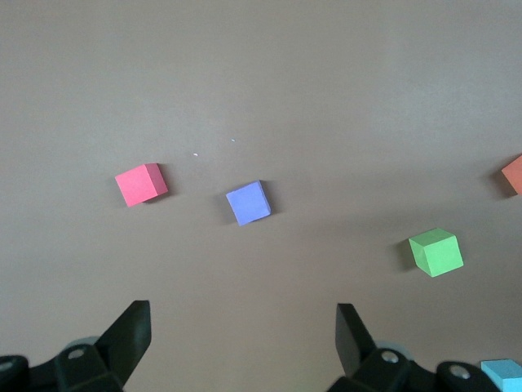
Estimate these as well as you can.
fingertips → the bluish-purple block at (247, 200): 39.8 cm.
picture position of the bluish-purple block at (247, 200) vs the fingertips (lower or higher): Higher.
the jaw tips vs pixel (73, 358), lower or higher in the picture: Higher.
